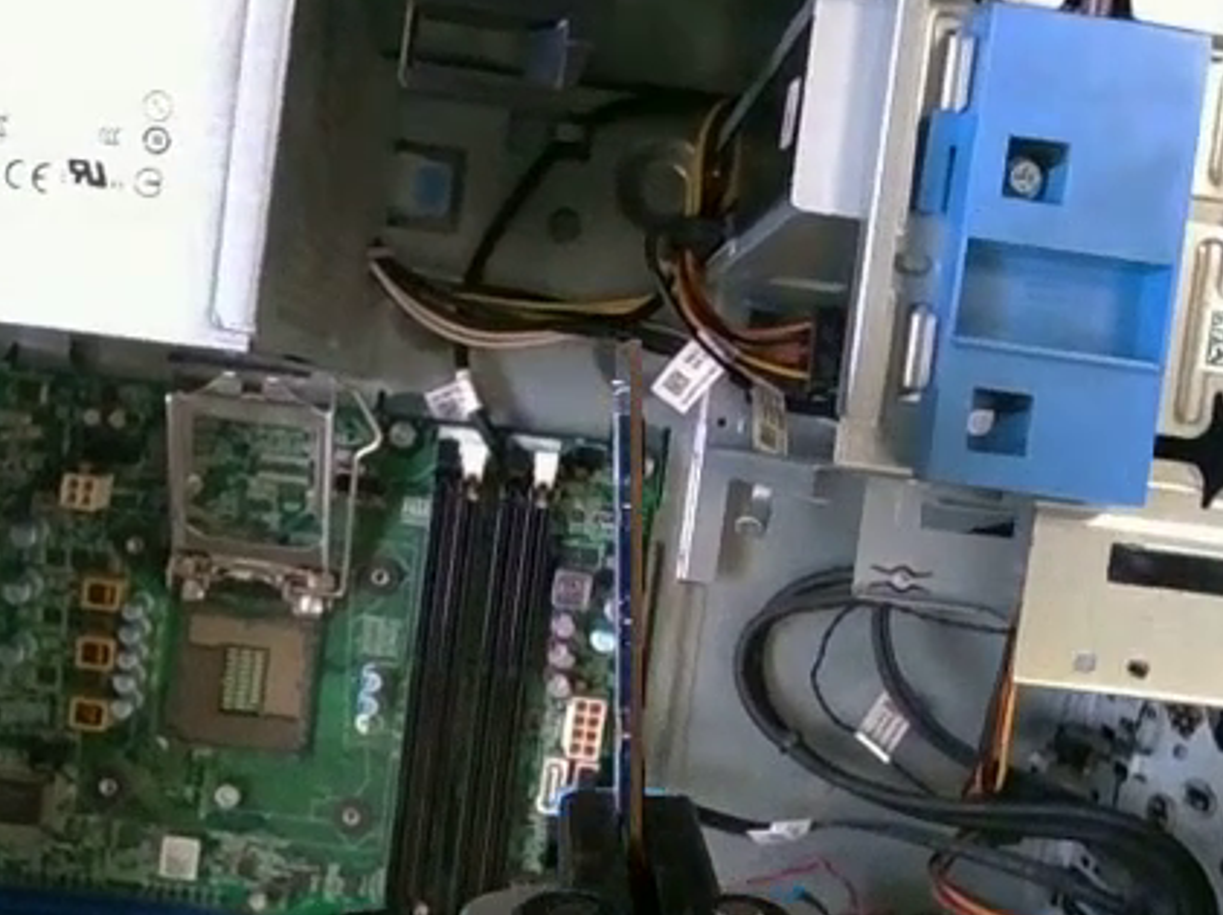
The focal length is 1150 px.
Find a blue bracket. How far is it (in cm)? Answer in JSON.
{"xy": [1044, 245], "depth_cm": 19.4}
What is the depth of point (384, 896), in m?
0.35
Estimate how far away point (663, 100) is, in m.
0.35
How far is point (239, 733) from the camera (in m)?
0.35
